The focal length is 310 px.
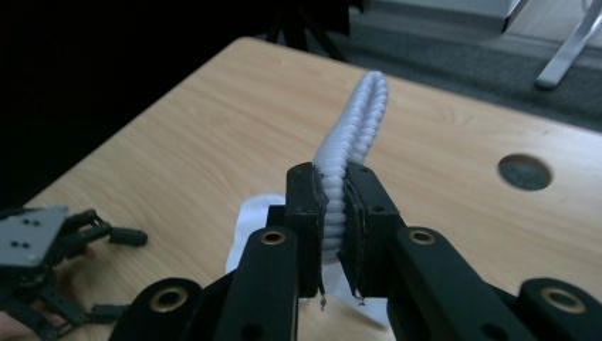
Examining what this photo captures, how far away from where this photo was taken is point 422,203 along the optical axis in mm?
336

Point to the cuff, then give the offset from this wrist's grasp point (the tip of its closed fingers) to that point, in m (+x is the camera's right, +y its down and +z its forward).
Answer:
[331,213], offset (0.001, 0.005, -0.017)

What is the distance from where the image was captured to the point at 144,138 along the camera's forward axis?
0.52 m

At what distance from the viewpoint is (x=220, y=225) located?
380 millimetres

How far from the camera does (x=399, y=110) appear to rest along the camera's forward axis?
427mm

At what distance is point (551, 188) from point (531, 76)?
131.0 cm

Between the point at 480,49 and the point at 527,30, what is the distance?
0.800ft

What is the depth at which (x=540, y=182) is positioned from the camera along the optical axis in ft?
1.06

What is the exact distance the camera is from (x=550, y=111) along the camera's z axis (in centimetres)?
118.5

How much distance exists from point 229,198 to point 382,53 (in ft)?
4.94

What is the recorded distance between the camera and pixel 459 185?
0.34 meters

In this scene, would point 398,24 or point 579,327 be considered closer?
point 579,327

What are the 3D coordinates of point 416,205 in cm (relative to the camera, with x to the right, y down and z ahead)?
(12.8, 3.7, 33.6)

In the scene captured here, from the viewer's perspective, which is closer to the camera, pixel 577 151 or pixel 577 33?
pixel 577 151

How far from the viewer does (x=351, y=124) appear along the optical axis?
127 mm

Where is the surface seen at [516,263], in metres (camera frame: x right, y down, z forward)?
(0.198, 0.084, 0.279)

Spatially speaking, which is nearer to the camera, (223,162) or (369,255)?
(369,255)

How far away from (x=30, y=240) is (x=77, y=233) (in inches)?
2.33
